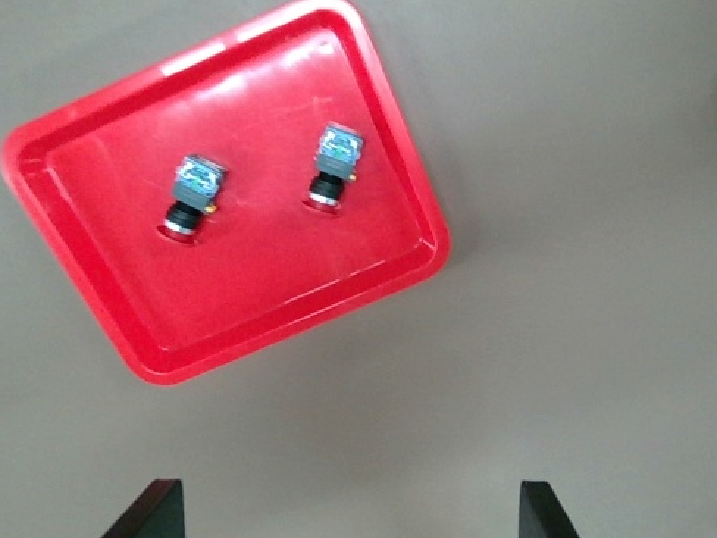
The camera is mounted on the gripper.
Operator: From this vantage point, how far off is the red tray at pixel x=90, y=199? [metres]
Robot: ~0.532 m.
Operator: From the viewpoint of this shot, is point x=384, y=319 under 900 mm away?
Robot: Yes.
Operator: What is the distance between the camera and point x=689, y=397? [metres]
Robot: ~0.614 m.
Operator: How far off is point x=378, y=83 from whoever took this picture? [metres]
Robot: ~0.483 m.
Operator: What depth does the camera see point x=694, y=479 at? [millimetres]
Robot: ~647 mm.
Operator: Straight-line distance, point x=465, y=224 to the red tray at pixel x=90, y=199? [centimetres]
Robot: ~34.9 cm.
